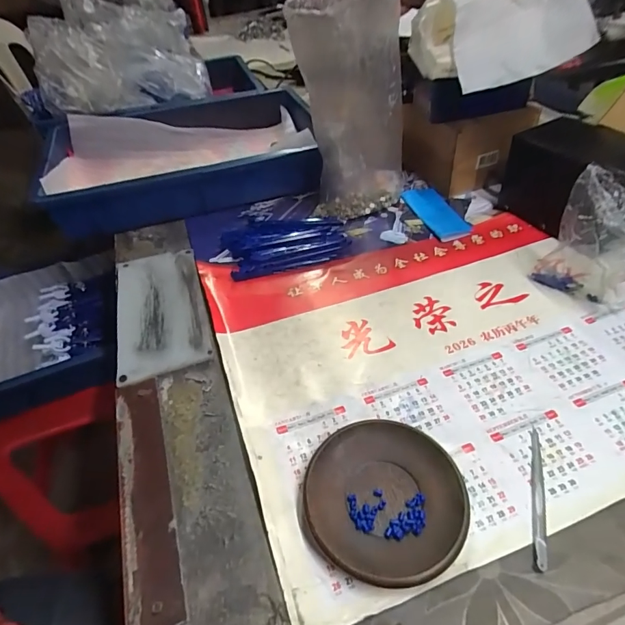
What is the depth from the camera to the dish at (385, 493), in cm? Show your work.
Edges: (300, 503), (470, 503)
Real span across the view ≈ 12.4 cm
Span in pixels = 470 - 300 = 170 px
Focal length ≈ 420 px
Depth = focal length * real span / span in pixels = 420 * 12.4 / 170 = 30.6 cm
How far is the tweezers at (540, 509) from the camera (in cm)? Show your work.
Edges: (535, 428), (541, 573)
Real span across the view ≈ 10.6 cm
Span in pixels = sqrt((541 - 535)^2 + (573 - 428)^2) = 145 px
Depth = focal length * real span / span in pixels = 420 * 10.6 / 145 = 30.7 cm
